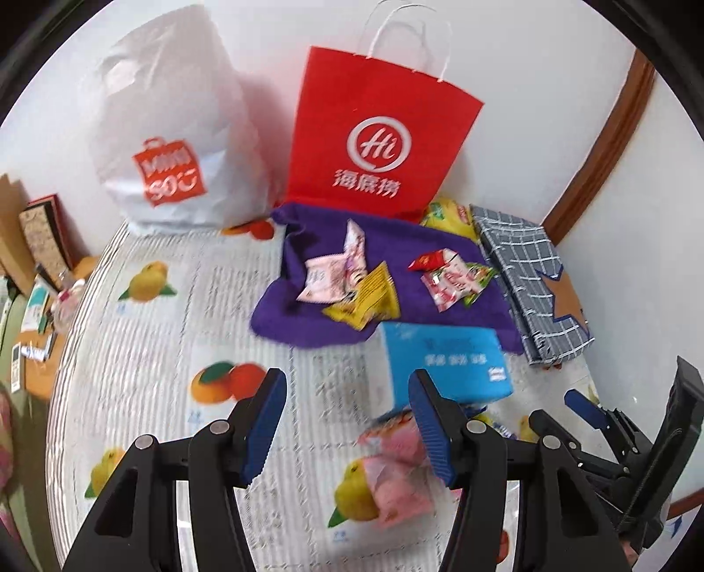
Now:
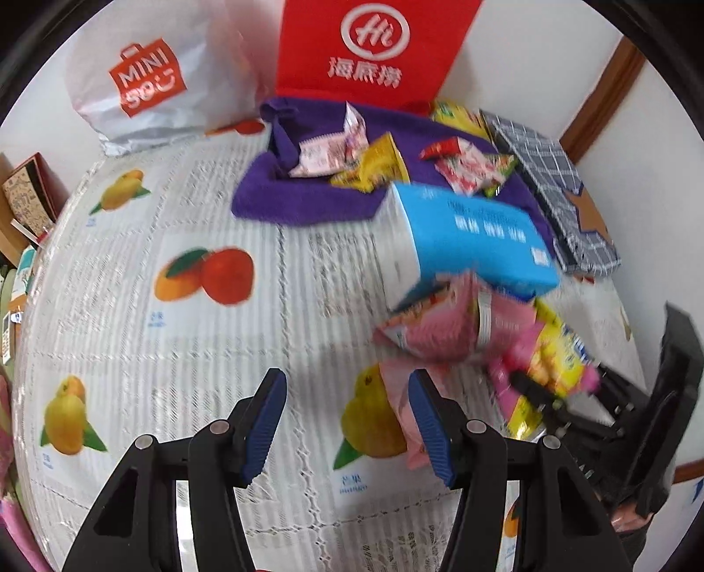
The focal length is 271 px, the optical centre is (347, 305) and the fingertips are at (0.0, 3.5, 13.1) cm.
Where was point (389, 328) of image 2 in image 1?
[369, 437]
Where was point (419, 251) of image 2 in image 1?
[394, 385]
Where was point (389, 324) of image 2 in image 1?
[370, 434]
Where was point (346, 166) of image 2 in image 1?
[344, 296]
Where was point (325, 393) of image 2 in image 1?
[323, 478]
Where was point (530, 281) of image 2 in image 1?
[483, 397]
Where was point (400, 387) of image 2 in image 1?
[376, 474]
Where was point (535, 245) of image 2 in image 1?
[493, 365]
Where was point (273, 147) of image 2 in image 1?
[284, 271]
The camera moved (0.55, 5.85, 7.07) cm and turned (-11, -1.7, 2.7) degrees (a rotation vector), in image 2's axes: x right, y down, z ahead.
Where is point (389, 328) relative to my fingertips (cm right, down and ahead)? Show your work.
Match in image 1: (369, 437)
Lens distortion: too large to triangulate
Depth by eye ≈ 17.7 cm
Right of the camera = (x − centre x) × depth ÷ focal length = (389 − 347) × 17.7 ÷ 271 = 2.7 cm
Down from the camera = (y − centre y) × depth ÷ focal length = (328 − 305) × 17.7 ÷ 271 = 1.5 cm
Offset = (right, down, depth) − fingertips = (2.7, 1.5, 17.7) − (0.0, 3.5, 13.1) = (2.7, -2.0, 4.6) cm
Between the fingers? no
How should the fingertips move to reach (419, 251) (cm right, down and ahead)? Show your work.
Match in image 1: (394, 385)
Lens distortion: too large to triangulate
Depth by eye ≈ 16.0 cm
Right of the camera ≈ 4.4 cm
Down from the camera ≈ -3.3 cm
Offset = (right, down, depth) − fingertips = (4.4, -3.3, 16.0) − (0.0, 3.5, 13.1) = (4.4, -6.8, 2.9) cm
Between the fingers? no
